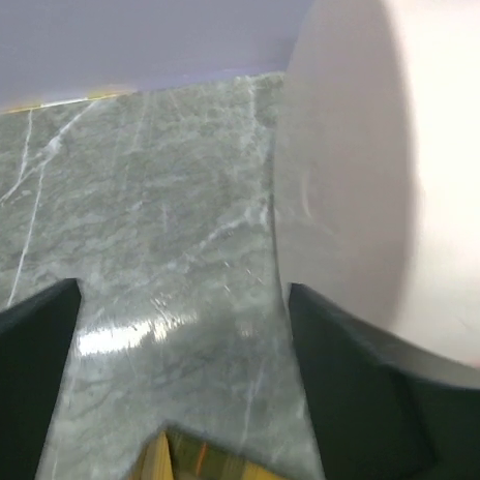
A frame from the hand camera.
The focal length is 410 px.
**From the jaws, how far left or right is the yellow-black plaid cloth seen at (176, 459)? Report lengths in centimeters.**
Close to 1.3 cm left.

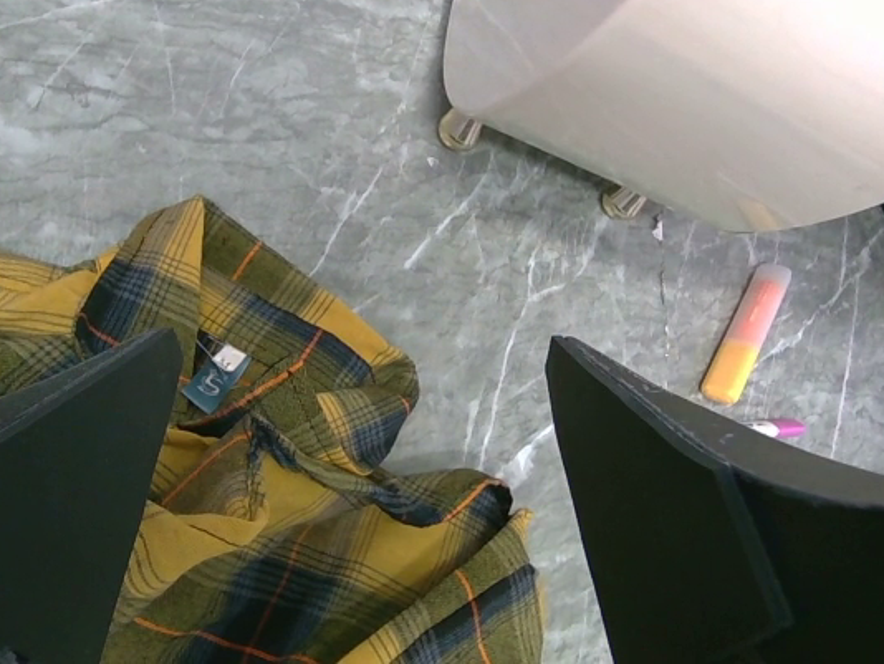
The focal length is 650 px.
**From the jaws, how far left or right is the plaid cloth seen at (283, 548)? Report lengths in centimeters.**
Close to 4.1 cm left.

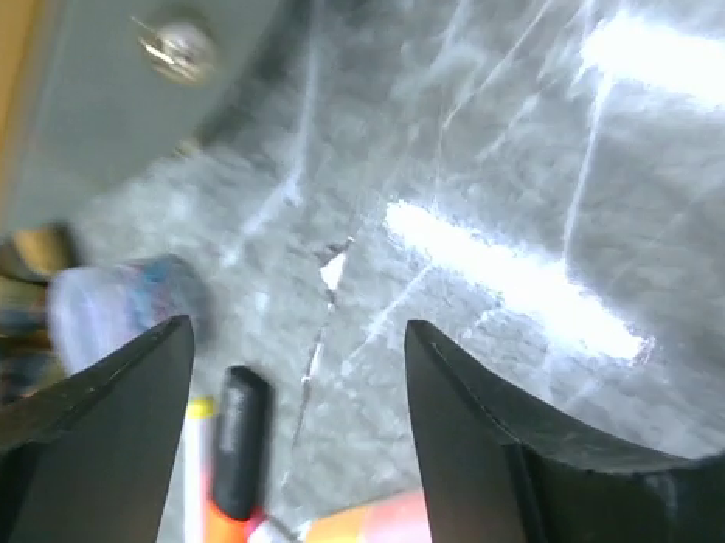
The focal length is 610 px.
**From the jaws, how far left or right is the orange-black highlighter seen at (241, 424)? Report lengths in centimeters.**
Close to 3.0 cm left.

